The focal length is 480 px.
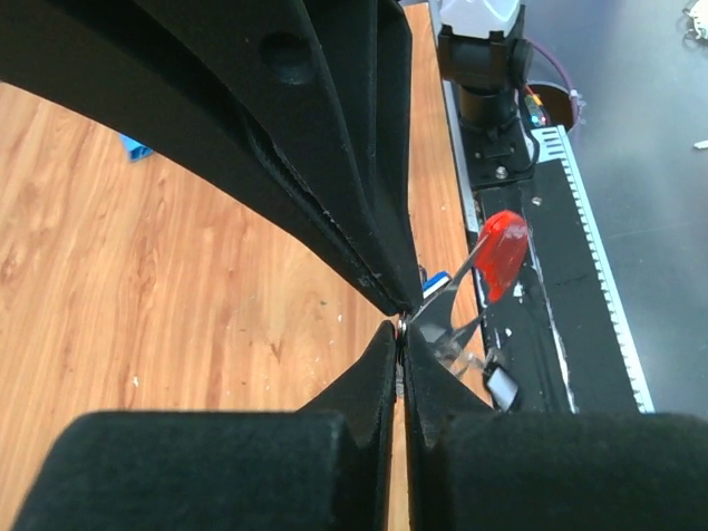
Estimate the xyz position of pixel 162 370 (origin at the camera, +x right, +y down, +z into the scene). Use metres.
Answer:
(-0.193, 0.107, 0.508)

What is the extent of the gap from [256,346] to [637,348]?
0.361 metres

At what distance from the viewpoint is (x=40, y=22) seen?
0.066 meters

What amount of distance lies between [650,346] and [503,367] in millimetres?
132

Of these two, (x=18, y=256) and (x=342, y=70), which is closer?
(x=342, y=70)

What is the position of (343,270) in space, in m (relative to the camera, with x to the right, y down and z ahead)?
(-0.002, 0.001, 0.118)

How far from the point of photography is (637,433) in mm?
31

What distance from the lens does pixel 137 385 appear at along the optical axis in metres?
0.508

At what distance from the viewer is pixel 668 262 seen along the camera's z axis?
434 mm

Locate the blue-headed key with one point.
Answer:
(434, 282)

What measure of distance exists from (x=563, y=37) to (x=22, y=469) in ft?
2.566

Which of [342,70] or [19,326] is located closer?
[342,70]

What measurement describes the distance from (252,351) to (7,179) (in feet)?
1.567

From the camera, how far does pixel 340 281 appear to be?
1.671 feet

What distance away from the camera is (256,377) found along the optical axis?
18.92 inches

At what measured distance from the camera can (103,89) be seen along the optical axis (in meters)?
0.077

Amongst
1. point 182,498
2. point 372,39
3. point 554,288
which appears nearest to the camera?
point 182,498

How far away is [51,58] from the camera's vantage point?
7.1 cm
